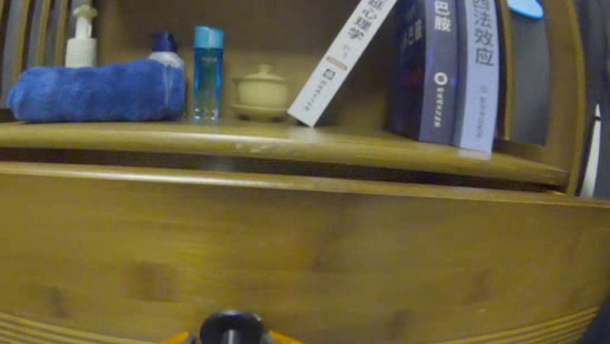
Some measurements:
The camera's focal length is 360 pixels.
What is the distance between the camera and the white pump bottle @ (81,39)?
39.4 cm.

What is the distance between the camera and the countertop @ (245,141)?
20.2 cm.

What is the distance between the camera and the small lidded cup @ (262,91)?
43.5 cm.

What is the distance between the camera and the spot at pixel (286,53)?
53.0 cm.

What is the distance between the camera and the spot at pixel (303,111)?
39.2 cm.

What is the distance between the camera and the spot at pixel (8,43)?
29.0 cm.

